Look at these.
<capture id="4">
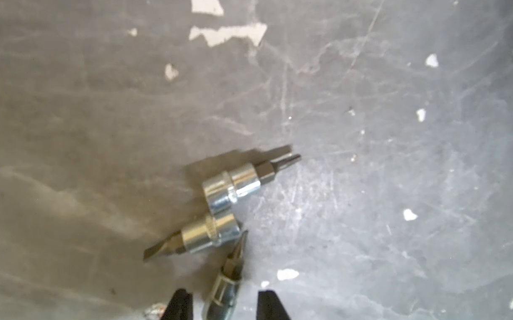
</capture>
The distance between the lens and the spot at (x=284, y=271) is 114 millimetres.
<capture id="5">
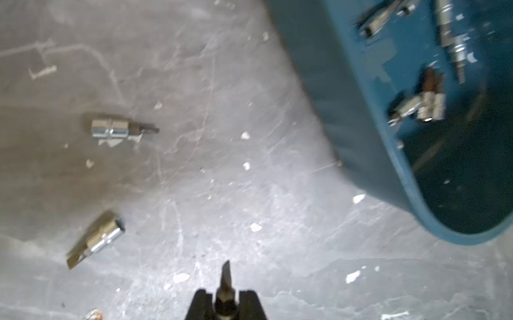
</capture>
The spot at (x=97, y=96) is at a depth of 142 millimetres.
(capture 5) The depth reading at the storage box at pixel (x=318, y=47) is 139 millimetres.
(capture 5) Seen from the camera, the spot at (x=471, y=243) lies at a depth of 159 millimetres.
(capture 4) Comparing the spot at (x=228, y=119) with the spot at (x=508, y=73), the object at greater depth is the spot at (x=508, y=73).
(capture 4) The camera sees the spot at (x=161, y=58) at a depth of 80 millimetres.
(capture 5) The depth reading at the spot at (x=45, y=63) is 130 millimetres.
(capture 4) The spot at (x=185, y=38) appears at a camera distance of 81 millimetres.
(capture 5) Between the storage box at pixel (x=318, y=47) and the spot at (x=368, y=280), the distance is 168 millimetres.
